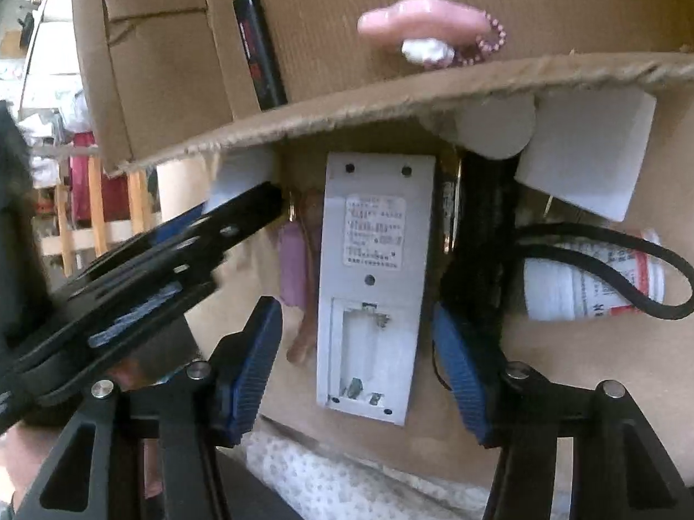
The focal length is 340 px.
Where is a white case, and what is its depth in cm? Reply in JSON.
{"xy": [377, 198], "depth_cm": 12.9}
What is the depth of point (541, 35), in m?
0.10
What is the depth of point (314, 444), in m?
0.27
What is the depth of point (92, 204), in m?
1.26
